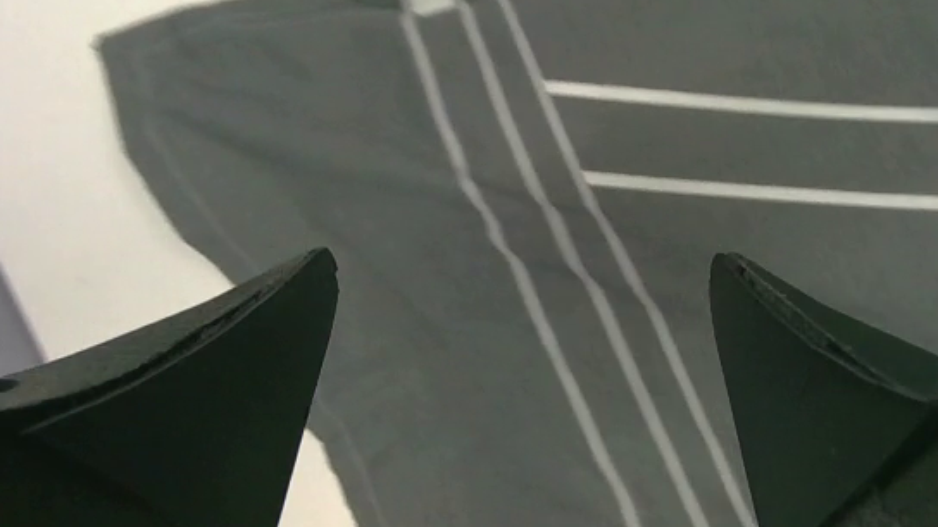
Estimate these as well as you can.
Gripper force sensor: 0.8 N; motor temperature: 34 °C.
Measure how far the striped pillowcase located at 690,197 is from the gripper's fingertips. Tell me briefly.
The separation between the fingertips and the striped pillowcase located at 690,197 measures 9.5 in.
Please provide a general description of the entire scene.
A piece of grey fabric with white stripes lies across a white surface and fills most of the view. Some of the stripes run diagonally, while two others extend towards the right edge. Two dark gripper fingers are visible at the lower left and lower right.
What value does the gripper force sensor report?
0.8 N
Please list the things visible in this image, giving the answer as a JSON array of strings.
["grey fabric with white stripes", "white surface", "two dark gripper fingers"]
